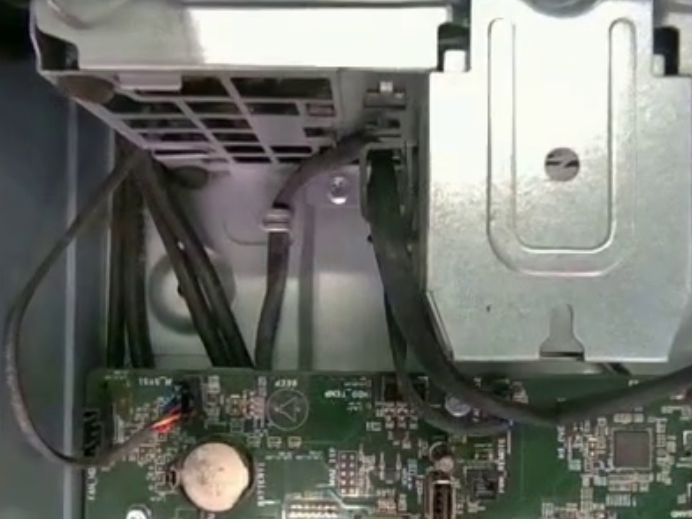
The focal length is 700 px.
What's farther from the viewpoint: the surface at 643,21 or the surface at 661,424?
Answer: The surface at 661,424.
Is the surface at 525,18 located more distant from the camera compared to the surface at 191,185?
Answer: No.
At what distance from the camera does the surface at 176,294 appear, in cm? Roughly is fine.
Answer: About 22 centimetres.
